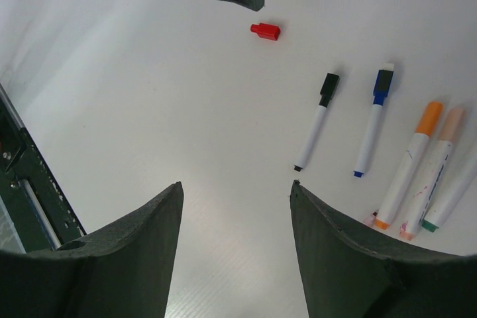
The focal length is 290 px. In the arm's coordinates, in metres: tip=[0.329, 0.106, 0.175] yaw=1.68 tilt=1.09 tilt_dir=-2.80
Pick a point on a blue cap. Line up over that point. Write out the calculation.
Blue cap: pixel (382, 85)
Spot straight below the gripper: (301, 196)
Offset right in the picture ≈ 0.083 m
Offset up in the picture ≈ 0.102 m
Picture right, in the arm's axes = (cos(yaw), sin(yaw)) = (cos(1.68), sin(1.68)) = (-0.109, 0.994)
Picture up, in the arm's axes = (-sin(yaw), cos(yaw)) = (-0.994, -0.109)
Move = offset right × picture right + offset up × picture up = 0.083 × (-0.109, 0.994) + 0.102 × (-0.994, -0.109) = (-0.110, 0.071) m
Target = tip + move = (0.329, 0.106) + (-0.110, 0.071) = (0.219, 0.177) m
Length of the move = √((-0.110)² + 0.071²) = 0.131 m
Lined up before moving (within 0.02 m)? 0.131 ≥ 0.02, so no
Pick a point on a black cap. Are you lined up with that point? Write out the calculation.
Black cap: pixel (330, 85)
Spot straight below the gripper: (301, 196)
Offset right in the picture ≈ 0.036 m
Offset up in the picture ≈ 0.110 m
Picture right, in the arm's axes = (cos(yaw), sin(yaw)) = (cos(1.68), sin(1.68)) = (-0.109, 0.994)
Picture up, in the arm's axes = (-sin(yaw), cos(yaw)) = (-0.994, -0.109)
Move = offset right × picture right + offset up × picture up = 0.036 × (-0.109, 0.994) + 0.110 × (-0.994, -0.109) = (-0.113, 0.024) m
Target = tip + move = (0.329, 0.106) + (-0.113, 0.024) = (0.216, 0.130) m
Length of the move = √((-0.113)² + 0.024²) = 0.116 m
Lined up (within 0.02 m)? 0.116 ≥ 0.02, so no
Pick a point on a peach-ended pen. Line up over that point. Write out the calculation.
Peach-ended pen: pixel (436, 172)
Spot straight below the gripper: (301, 196)
Offset right in the picture ≈ 0.120 m
Offset up in the picture ≈ 0.018 m
Picture right, in the arm's axes = (cos(yaw), sin(yaw)) = (cos(1.68), sin(1.68)) = (-0.109, 0.994)
Picture up, in the arm's axes = (-sin(yaw), cos(yaw)) = (-0.994, -0.109)
Move = offset right × picture right + offset up × picture up = 0.120 × (-0.109, 0.994) + 0.018 × (-0.994, -0.109) = (-0.031, 0.117) m
Target = tip + move = (0.329, 0.106) + (-0.031, 0.117) = (0.298, 0.223) m
Length of the move = √((-0.031)² + 0.117²) = 0.121 m
Lined up before moving (within 0.02 m)? 0.121 ≥ 0.02, so no
